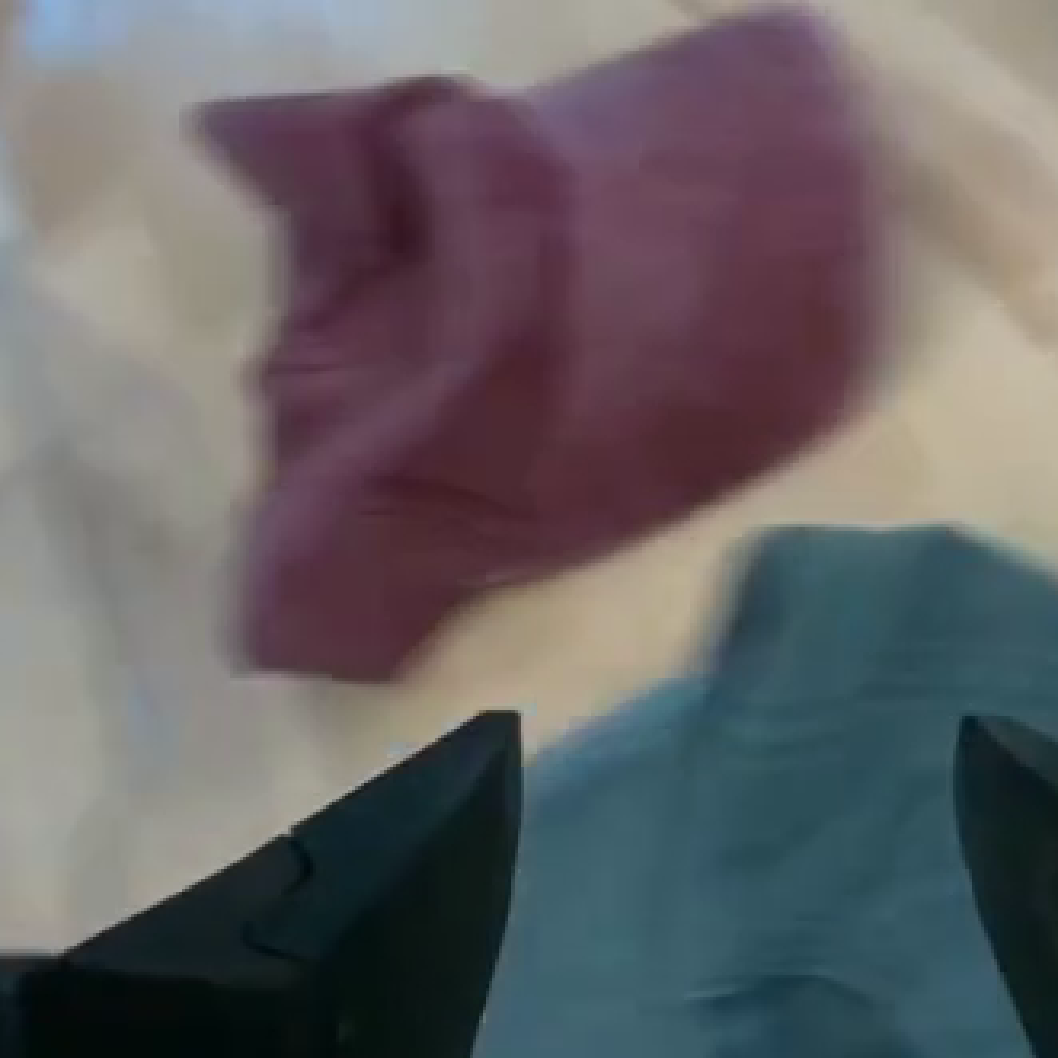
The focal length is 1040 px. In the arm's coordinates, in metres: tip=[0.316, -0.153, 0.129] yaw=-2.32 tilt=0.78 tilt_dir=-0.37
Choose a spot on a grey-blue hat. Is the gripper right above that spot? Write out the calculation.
Grey-blue hat: pixel (896, 800)
Spot straight below the gripper: (906, 873)
Offset right in the image ≈ -0.001 m
Offset up in the image ≈ 0.016 m
Image right, in the arm's axes = (cos(yaw), sin(yaw)) = (cos(-2.32), sin(-2.32)) = (-0.681, -0.732)
Image up, in the arm's axes = (-sin(yaw), cos(yaw)) = (0.732, -0.681)
Move = offset right × image right + offset up × image up = -0.001 × (-0.681, -0.732) + 0.016 × (0.732, -0.681) = (0.012, -0.010) m
Goal = tip + move = (0.316, -0.153) + (0.012, -0.010) = (0.328, -0.163) m
Distance to move = √(0.012² + (-0.010)²) = 0.016 m
Lined up (within 0.02 m)? 0.016 < 0.02, so yes
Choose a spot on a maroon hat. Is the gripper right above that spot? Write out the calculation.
Maroon hat: pixel (544, 353)
Spot straight below the gripper: (906, 873)
Offset right in the image ≈ -0.067 m
Offset up in the image ≈ 0.118 m
Image right, in the arm's axes = (cos(yaw), sin(yaw)) = (cos(-2.32), sin(-2.32)) = (-0.681, -0.732)
Image up, in the arm's axes = (-sin(yaw), cos(yaw)) = (0.732, -0.681)
Move = offset right × image right + offset up × image up = -0.067 × (-0.681, -0.732) + 0.118 × (0.732, -0.681) = (0.132, -0.031) m
Goal = tip + move = (0.316, -0.153) + (0.132, -0.031) = (0.448, -0.184) m
Distance to move = √(0.132² + (-0.031)²) = 0.136 m
Lined up (within 0.02 m)? 0.136 ≥ 0.02, so no
